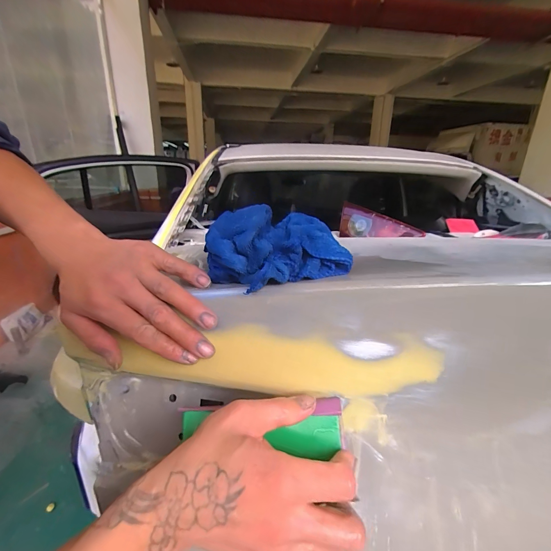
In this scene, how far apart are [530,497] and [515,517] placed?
21mm

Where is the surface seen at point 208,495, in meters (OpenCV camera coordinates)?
(-0.042, 0.138, 0.183)

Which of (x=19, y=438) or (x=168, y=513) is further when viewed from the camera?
(x=19, y=438)

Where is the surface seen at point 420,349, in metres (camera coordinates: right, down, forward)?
(0.120, 0.061, 0.240)

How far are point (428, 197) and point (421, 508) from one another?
195.3cm

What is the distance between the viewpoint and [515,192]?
1084mm

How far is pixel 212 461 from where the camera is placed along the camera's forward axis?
0.630ft

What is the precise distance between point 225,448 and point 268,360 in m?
0.076

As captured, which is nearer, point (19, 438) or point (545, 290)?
point (545, 290)

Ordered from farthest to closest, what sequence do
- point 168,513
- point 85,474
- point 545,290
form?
point 85,474
point 545,290
point 168,513

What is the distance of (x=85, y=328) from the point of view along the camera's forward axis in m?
0.255

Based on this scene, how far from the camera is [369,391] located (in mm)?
253

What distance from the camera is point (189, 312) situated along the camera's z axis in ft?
0.798

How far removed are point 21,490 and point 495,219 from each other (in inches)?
92.91

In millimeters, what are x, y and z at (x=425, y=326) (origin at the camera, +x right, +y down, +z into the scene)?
(121, 41, 234)

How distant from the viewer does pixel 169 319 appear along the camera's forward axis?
247 millimetres

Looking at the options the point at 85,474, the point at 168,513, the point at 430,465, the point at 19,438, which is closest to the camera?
the point at 168,513

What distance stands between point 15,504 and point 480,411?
178.8 centimetres

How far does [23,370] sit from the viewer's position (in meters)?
1.912

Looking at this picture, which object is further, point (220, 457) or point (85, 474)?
point (85, 474)

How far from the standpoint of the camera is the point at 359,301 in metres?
0.235

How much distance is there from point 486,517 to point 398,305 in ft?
0.636

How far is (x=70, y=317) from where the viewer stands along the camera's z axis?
0.838ft
